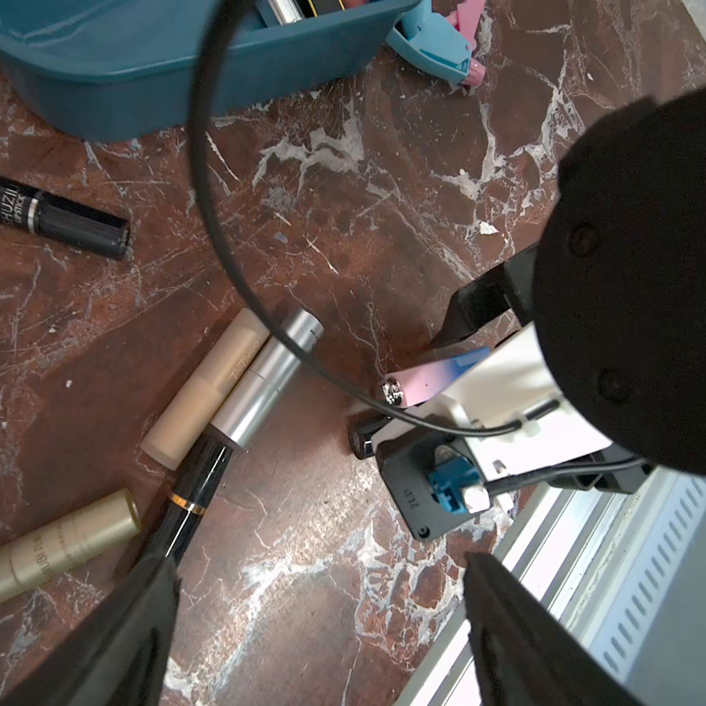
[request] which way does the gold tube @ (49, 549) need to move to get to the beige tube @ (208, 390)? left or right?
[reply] right
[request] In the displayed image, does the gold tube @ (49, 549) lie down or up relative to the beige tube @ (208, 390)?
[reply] down
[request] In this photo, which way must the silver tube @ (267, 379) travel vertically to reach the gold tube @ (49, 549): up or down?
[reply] down
